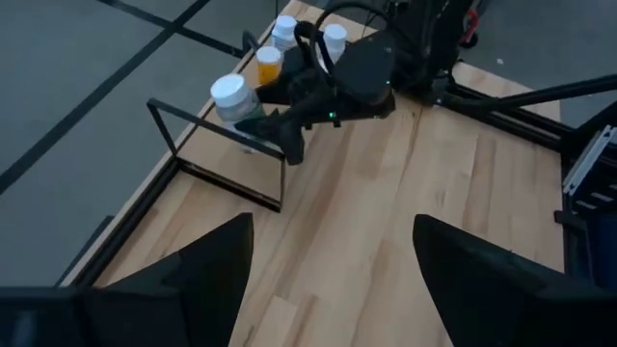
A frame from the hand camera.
Query: Say the depth of the white cap at (229,90).
A: 16 inches B: 31 inches
Result: A
Query: Would you say the white cap at (229,90) is wider than 0.76 inches?
A: Yes B: No
Result: A
